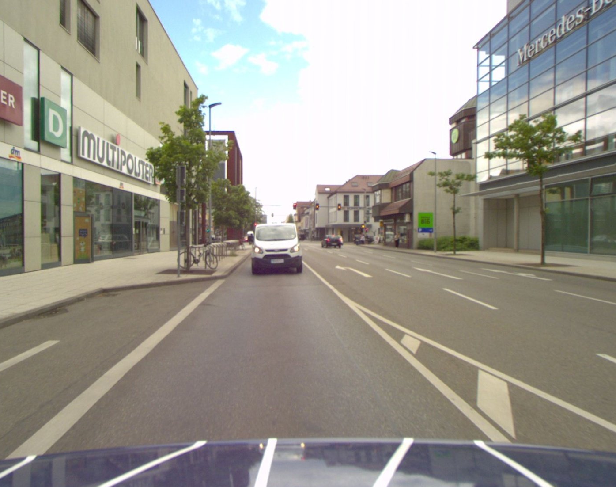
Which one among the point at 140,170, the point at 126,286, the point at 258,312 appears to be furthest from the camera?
the point at 140,170

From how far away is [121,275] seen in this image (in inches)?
539

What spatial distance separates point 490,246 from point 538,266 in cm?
1480

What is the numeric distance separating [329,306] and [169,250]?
79.5 ft

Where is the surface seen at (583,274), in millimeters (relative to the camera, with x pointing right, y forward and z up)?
(9995, 15800, -1136)

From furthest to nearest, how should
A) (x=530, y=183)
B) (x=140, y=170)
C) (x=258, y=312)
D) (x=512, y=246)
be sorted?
(x=512, y=246), (x=530, y=183), (x=140, y=170), (x=258, y=312)

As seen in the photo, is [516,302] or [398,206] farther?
[398,206]

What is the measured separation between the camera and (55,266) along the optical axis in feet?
47.1

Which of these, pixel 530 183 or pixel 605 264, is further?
pixel 530 183

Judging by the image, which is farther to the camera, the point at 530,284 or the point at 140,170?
the point at 140,170

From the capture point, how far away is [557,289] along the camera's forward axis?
12621mm

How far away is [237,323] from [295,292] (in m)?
3.57

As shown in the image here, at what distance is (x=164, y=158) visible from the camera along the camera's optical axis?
13.6 metres

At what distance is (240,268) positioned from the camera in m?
19.0

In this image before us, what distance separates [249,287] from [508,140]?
14578 mm

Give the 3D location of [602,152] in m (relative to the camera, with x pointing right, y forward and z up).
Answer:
(14.46, 21.31, 4.51)

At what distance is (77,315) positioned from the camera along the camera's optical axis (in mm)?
8174

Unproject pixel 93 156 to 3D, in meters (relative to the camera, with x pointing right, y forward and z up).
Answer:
(-9.64, 17.09, 3.90)

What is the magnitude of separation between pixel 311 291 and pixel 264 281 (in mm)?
3257

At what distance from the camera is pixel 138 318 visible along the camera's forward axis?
7950 mm

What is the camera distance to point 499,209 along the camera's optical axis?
3334 cm

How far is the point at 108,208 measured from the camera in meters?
19.6

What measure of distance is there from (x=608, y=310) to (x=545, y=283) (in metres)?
4.85
